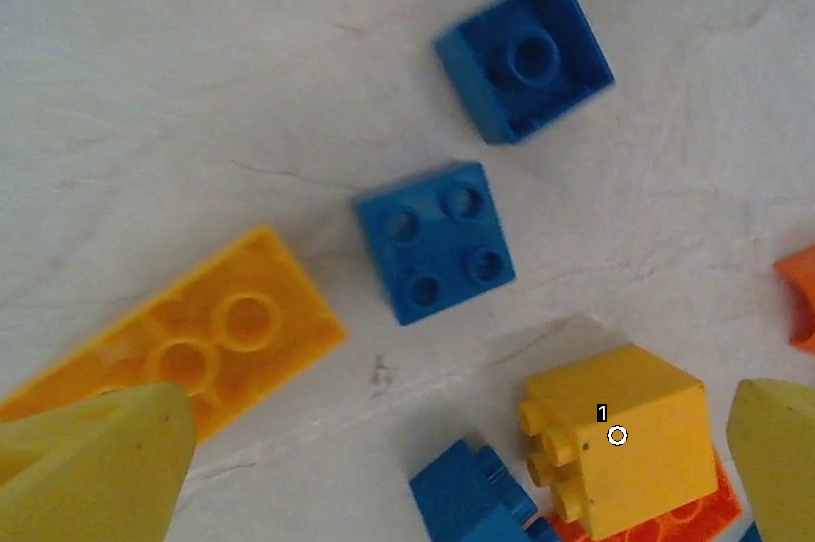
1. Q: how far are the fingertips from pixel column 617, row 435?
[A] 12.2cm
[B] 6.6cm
B
